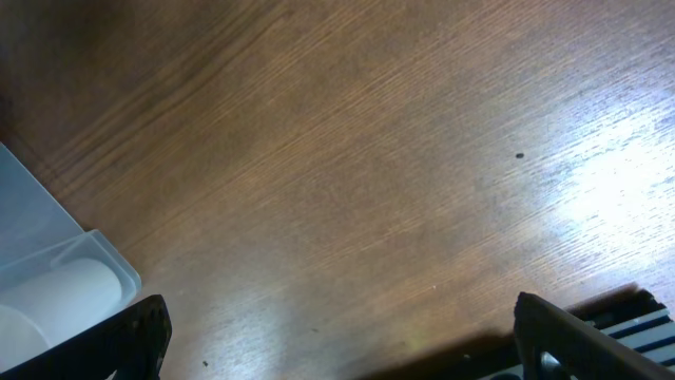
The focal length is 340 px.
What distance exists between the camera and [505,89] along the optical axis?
233mm

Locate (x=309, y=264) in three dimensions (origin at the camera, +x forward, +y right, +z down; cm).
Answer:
(29.9, -2.2, 6.6)

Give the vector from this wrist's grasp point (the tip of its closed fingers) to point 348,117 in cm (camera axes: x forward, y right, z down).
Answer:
(16.0, 1.1, -8.8)

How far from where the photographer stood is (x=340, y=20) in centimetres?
23.5

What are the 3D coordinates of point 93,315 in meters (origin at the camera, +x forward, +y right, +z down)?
(0.290, -0.207, 0.108)

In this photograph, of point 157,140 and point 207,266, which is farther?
point 207,266

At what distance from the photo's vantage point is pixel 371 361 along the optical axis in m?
0.32

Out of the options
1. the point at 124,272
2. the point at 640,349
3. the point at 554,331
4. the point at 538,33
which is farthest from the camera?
the point at 124,272

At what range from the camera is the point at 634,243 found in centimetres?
25.2

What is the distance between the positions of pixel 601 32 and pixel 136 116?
1.118ft

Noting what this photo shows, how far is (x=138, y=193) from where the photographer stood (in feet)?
0.99

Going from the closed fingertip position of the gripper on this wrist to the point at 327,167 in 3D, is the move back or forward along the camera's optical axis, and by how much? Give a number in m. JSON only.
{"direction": "forward", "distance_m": 0.174}

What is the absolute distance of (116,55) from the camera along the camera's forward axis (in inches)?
10.48

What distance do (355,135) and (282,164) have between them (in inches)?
2.50

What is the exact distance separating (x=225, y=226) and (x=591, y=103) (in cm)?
29.2

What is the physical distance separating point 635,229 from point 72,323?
1.430 feet

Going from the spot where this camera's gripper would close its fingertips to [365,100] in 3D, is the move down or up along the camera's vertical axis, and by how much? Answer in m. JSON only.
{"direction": "up", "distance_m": 0.099}

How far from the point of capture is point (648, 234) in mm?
249

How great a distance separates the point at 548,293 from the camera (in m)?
0.28

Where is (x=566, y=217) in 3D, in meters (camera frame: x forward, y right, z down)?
(0.254, 0.174, 0.022)

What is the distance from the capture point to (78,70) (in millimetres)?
275

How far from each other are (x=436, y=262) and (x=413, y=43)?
169 millimetres

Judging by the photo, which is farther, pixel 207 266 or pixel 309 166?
pixel 207 266

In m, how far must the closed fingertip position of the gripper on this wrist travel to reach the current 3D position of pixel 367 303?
0.22

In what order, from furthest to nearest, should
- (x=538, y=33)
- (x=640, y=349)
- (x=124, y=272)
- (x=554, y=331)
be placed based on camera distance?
(x=124, y=272) > (x=640, y=349) > (x=538, y=33) > (x=554, y=331)

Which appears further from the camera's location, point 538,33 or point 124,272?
point 124,272

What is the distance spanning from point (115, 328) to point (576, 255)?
301mm
